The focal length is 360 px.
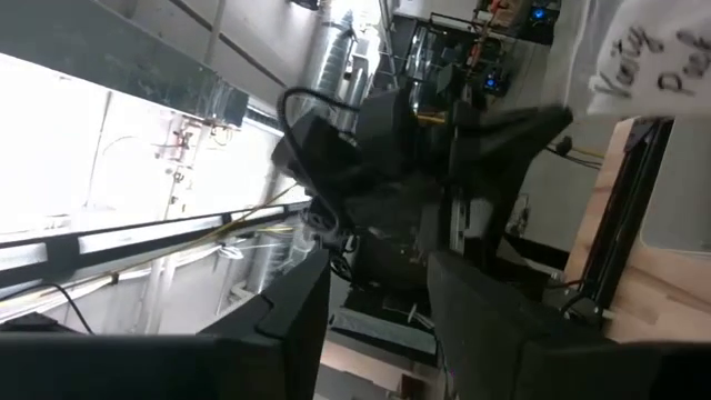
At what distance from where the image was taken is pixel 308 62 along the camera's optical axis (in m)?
4.957

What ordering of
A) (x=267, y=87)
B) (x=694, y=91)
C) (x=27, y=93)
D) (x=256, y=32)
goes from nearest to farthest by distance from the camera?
(x=694, y=91)
(x=27, y=93)
(x=256, y=32)
(x=267, y=87)

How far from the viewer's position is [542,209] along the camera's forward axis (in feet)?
10.678

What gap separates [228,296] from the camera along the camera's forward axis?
14.762 feet

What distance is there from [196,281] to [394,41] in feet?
15.285

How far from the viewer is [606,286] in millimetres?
570

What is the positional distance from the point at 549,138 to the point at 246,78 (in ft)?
12.801

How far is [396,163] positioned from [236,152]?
3716 mm

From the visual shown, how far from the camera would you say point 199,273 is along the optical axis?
3852 mm

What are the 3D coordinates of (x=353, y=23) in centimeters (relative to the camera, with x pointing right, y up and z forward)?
(2.1, 263.8, 529.3)

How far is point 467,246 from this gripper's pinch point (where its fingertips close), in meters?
0.162

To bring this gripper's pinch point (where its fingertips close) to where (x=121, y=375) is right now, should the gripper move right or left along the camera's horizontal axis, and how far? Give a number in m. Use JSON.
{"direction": "left", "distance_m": 0.033}

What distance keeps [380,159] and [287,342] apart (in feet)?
0.764

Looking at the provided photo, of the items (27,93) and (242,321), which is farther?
(27,93)

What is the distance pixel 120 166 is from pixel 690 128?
2882 mm

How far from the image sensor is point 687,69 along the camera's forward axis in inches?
6.96

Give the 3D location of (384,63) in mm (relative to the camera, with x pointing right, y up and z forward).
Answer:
(528, 2250, 5828)

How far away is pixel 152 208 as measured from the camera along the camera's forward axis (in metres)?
2.856

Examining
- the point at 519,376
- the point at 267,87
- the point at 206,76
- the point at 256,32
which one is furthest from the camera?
the point at 267,87

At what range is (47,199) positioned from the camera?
81.33 inches

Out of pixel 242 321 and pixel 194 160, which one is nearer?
pixel 242 321

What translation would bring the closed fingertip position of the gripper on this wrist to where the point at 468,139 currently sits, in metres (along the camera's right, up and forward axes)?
(0.074, 0.065, 0.155)

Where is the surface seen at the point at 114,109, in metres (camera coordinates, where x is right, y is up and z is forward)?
(-1.552, 0.610, 2.335)

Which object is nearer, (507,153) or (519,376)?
(519,376)

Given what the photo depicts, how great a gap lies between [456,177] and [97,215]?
2799mm

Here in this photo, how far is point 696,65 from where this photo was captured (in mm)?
174

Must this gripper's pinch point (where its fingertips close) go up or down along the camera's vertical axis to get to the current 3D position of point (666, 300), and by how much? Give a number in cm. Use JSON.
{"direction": "down", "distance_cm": 10.8}
